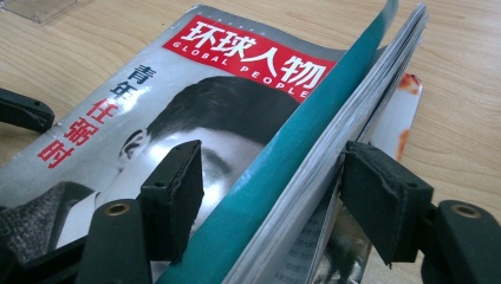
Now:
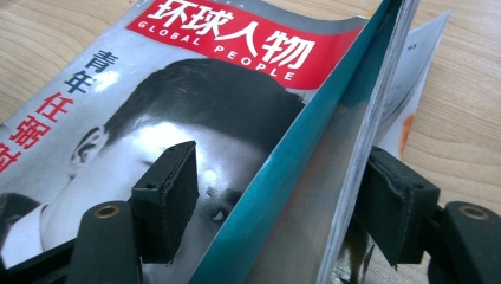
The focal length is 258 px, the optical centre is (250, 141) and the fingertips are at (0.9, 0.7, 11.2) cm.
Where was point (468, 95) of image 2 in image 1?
[452, 115]
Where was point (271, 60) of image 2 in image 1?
[288, 81]
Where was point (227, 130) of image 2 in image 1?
[252, 137]
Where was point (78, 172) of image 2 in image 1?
[126, 166]
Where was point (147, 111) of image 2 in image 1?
[183, 118]
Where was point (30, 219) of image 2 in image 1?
[86, 203]
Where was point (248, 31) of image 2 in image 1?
[269, 55]
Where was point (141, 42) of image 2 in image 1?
[176, 59]
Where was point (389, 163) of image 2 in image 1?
[384, 163]
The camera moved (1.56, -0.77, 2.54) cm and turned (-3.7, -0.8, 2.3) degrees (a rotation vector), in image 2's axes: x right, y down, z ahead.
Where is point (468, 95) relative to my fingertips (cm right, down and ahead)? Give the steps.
Same point in image 1: (452, 115)
Lens distortion: small, but the point shifts too little to triangulate reliably
Estimated depth ≈ 13.7 cm
Right of the camera = (x - centre x) · depth / focal length = (468 - 250) · 13.7 / 258 = 11.6 cm
Down from the camera = (y - centre y) · depth / focal length = (95 - 141) · 13.7 / 258 = -2.4 cm
From the fingertips = (right, down, depth) - fingertips = (11.6, -2.4, 13.7) - (0.9, 0.7, 11.2) = (10.7, -3.1, 2.5) cm
Would the fingertips close on that exact spot? no
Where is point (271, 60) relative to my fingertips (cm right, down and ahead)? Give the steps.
Same point in image 1: (288, 81)
Lens distortion: small
Without the rotation = (288, 81) rotated by (3.7, 0.8, -2.3) degrees = (290, 61)
Parallax in x = 290 - 271 = 19 px
Pixels from centre = 290 - 250 = 40 px
Depth = (focal length · move right - pixels from centre · move ahead) / parallax = (258 · 1.56 - 40 · 2.54) / 19 = (402.48 - 101.6) / 19 = 300.88 / 19 = 15.8 cm
Right of the camera = (x - centre x) · depth / focal length = (271 - 250) · 15.8 / 258 = 1.3 cm
Down from the camera = (y - centre y) · depth / focal length = (60 - 141) · 15.8 / 258 = -5.0 cm
From the fingertips = (right, down, depth) - fingertips = (1.3, -5.0, 15.8) - (0.9, 0.7, 11.2) = (0.4, -5.7, 4.6) cm
Would the fingertips close on that exact spot? no
